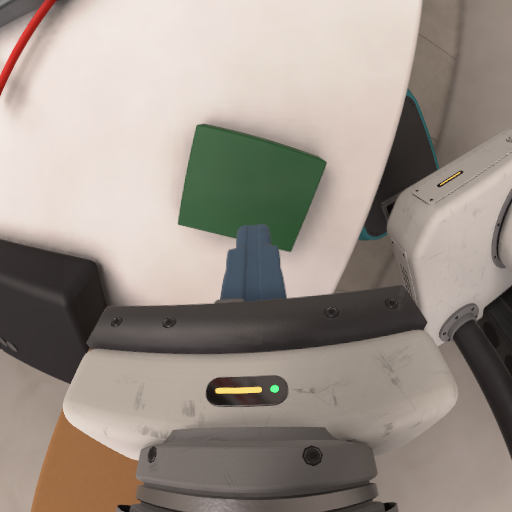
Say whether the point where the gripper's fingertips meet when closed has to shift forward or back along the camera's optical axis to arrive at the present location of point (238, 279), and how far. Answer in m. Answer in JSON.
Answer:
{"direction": "back", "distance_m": 0.055}

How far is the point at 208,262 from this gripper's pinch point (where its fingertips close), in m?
0.14

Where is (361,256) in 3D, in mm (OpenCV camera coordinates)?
(529, 3, 1151)

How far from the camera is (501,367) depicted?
19.7 cm

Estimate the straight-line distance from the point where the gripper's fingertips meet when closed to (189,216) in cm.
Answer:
9.5

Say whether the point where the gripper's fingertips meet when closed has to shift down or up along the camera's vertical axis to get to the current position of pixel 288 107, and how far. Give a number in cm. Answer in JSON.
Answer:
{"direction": "up", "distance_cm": 12.9}

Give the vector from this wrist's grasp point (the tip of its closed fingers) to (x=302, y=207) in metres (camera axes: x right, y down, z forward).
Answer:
(0.045, -0.034, 0.063)

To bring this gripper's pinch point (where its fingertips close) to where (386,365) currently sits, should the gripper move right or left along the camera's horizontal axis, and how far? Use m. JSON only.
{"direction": "right", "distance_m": 0.034}

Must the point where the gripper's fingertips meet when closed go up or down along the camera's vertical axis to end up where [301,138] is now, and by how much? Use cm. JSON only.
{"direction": "up", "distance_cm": 10.3}

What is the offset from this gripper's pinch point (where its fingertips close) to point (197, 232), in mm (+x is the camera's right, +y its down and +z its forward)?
(-65, -15, 109)

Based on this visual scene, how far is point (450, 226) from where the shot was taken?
21.8 cm

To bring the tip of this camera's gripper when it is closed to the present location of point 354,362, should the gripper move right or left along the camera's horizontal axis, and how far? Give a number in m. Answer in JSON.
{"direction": "right", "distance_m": 0.025}

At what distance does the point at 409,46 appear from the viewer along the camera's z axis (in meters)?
0.15

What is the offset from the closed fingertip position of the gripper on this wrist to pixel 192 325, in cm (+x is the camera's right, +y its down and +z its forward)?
(-1.8, 3.3, -9.3)

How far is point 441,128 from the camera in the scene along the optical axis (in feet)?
2.56

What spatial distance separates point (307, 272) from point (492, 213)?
0.27m

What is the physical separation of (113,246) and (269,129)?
235 millimetres

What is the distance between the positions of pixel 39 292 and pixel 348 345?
0.33 meters

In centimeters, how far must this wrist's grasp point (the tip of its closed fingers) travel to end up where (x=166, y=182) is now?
13.8

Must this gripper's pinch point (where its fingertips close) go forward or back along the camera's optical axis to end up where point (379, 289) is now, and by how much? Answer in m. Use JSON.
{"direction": "back", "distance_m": 0.088}
